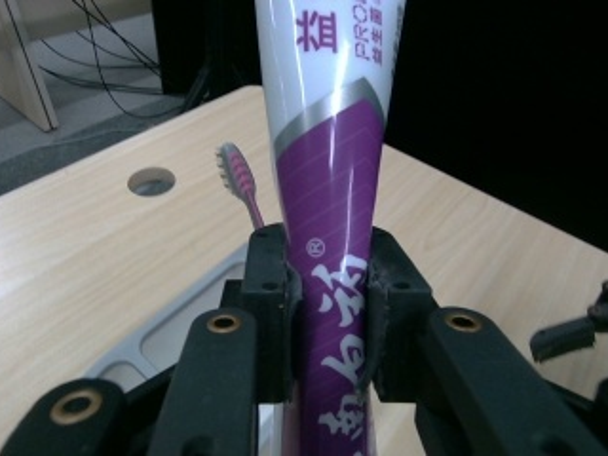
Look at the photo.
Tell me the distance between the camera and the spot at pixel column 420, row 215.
17.4in
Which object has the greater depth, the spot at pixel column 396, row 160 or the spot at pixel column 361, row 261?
the spot at pixel column 396, row 160
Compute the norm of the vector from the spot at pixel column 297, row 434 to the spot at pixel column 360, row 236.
1.7in
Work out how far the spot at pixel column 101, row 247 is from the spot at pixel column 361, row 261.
13.3in
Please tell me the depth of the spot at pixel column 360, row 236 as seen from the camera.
3.4in
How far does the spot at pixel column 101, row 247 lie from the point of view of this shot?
14.3in
